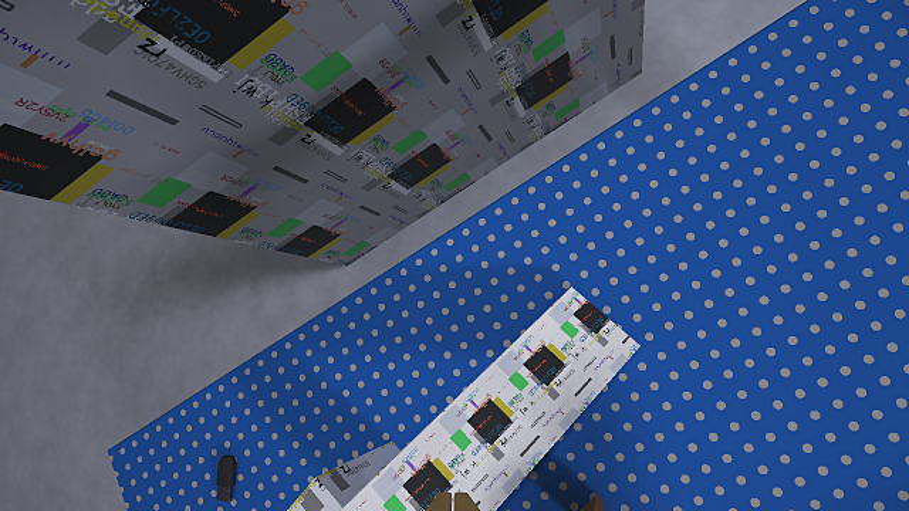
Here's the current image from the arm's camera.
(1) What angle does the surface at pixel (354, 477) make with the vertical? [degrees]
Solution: 0
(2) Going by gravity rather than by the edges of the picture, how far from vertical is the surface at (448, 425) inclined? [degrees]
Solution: 57
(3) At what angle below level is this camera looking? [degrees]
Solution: 71
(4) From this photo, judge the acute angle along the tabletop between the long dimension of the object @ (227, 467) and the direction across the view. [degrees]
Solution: 88
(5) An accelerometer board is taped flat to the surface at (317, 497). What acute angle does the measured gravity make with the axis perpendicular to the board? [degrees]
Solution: 0
